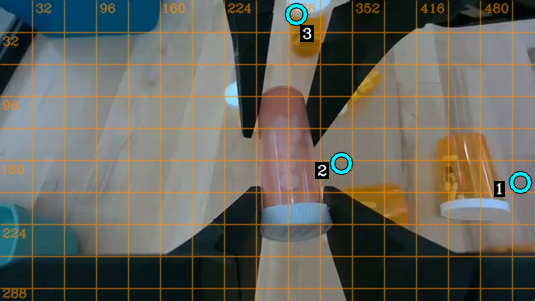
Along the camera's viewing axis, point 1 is 25 centimetres out.
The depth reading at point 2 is 27 centimetres.
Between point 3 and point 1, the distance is 26 centimetres.
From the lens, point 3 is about 27 centimetres away.
